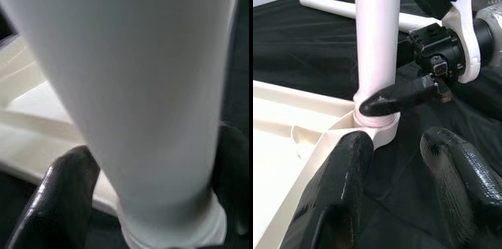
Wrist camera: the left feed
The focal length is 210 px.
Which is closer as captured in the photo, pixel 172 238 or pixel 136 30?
pixel 136 30

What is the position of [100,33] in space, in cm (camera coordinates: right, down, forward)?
(-0.5, -2.1, 4.7)

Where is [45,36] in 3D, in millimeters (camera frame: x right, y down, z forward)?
(-22, -24, 57)

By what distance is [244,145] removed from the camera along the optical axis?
6.5 cm

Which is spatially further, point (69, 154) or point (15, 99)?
point (15, 99)

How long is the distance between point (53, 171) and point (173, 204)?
4.0 centimetres

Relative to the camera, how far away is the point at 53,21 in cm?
5.2

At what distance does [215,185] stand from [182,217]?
0.62 inches

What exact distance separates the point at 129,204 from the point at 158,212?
1.0 cm

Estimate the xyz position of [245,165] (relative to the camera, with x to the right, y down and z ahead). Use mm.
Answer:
(35, 12, 60)

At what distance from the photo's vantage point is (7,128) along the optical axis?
24.0 cm

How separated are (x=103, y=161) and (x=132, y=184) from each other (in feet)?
0.038

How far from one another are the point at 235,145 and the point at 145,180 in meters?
0.030

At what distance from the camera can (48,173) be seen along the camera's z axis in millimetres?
70

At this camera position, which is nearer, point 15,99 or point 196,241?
point 196,241

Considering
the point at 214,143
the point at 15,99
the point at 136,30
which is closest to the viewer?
the point at 136,30

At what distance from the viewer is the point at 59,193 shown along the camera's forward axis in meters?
0.061

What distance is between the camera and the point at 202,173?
66mm

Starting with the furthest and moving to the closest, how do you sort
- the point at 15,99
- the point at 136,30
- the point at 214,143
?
the point at 15,99 → the point at 214,143 → the point at 136,30

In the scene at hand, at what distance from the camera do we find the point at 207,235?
0.078m

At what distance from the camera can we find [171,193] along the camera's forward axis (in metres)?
0.064

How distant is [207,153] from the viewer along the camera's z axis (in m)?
0.064
